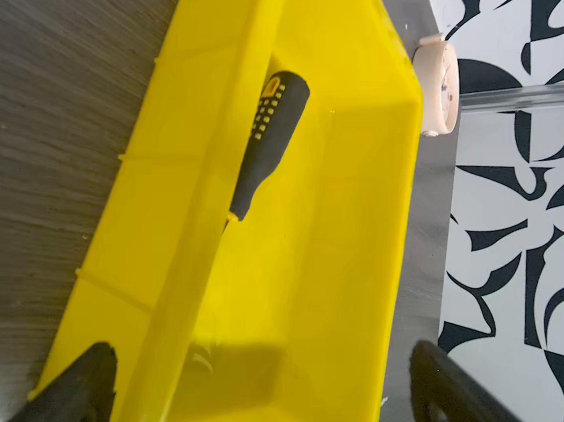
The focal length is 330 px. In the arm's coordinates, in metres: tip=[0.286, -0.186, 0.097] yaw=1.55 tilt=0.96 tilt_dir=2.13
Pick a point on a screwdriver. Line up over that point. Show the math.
Screwdriver: at (272, 136)
Spot straight below the gripper: (109, 303)
Offset right in the image ≈ 0.075 m
Offset up in the image ≈ 0.073 m
Image right, in the arm's axes = (cos(yaw), sin(yaw)) = (cos(1.55), sin(1.55)) = (0.021, 1.000)
Image up, in the arm's axes = (-sin(yaw), cos(yaw)) = (-1.000, 0.021)
Move = offset right × image right + offset up × image up = 0.075 × (0.021, 1.000) + 0.073 × (-1.000, 0.021) = (-0.071, 0.077) m
New position = tip + move = (0.286, -0.186) + (-0.071, 0.077) = (0.215, -0.109) m
Distance to move = √((-0.071)² + 0.077²) = 0.105 m
Already lined up (within 0.02 m)? 0.105 ≥ 0.02, so no
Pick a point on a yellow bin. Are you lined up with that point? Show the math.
Yellow bin: at (346, 249)
Spot straight below the gripper: (109, 303)
Offset right in the image ≈ 0.143 m
Offset up in the image ≈ 0.006 m
Image right, in the arm's axes = (cos(yaw), sin(yaw)) = (cos(1.55), sin(1.55)) = (0.021, 1.000)
Image up, in the arm's axes = (-sin(yaw), cos(yaw)) = (-1.000, 0.021)
Move = offset right × image right + offset up × image up = 0.143 × (0.021, 1.000) + 0.006 × (-1.000, 0.021) = (-0.003, 0.143) m
New position = tip + move = (0.286, -0.186) + (-0.003, 0.143) = (0.283, -0.043) m
Distance to move = √((-0.003)² + 0.143²) = 0.143 m
Lined up (within 0.02 m)? 0.143 ≥ 0.02, so no
